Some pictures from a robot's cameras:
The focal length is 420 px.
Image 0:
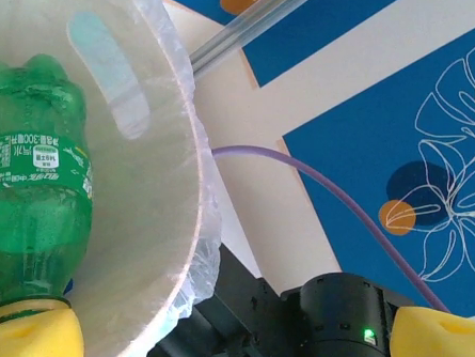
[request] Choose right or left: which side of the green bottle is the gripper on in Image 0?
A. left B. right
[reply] B.
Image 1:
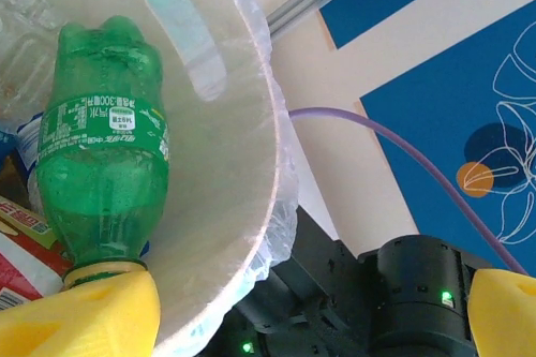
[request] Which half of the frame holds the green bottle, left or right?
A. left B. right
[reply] A.
